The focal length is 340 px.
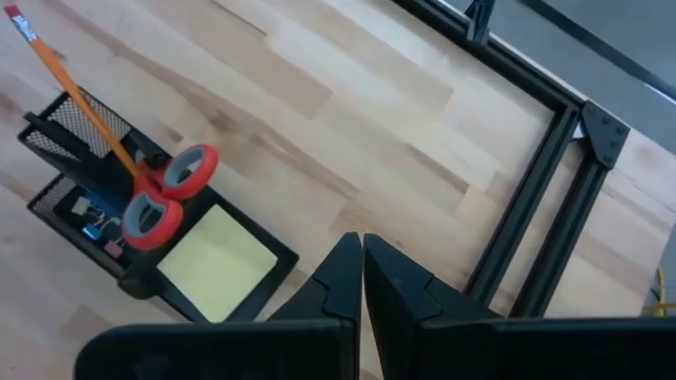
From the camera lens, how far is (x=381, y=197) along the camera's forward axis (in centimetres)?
36.5

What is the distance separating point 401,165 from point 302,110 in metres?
0.12

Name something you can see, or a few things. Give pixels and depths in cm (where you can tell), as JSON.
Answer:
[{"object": "dark mesh organizer", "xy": [63, 158]}, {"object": "pencil", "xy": [73, 95], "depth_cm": 23.5}, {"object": "black frame rail", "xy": [530, 196], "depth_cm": 37.2}]

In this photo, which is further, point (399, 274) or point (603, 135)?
point (603, 135)

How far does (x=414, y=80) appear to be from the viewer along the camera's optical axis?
0.40 meters

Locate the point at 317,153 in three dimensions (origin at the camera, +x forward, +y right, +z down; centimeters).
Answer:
(36.5, -1.9, -3.7)

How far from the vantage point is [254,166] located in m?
0.35

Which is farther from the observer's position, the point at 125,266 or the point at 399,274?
the point at 125,266

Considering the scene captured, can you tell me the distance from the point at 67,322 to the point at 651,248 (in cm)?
61.5

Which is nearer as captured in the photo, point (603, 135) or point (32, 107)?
point (32, 107)

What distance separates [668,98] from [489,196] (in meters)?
1.95

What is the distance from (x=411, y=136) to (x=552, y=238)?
0.19m

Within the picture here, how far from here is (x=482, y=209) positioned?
378mm

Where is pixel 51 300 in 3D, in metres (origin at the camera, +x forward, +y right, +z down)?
(0.305, -0.255, 0.100)

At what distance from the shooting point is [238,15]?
0.38 metres

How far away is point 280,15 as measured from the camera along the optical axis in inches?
15.32

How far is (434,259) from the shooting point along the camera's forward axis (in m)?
0.36

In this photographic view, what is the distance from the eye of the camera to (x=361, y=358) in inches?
13.06
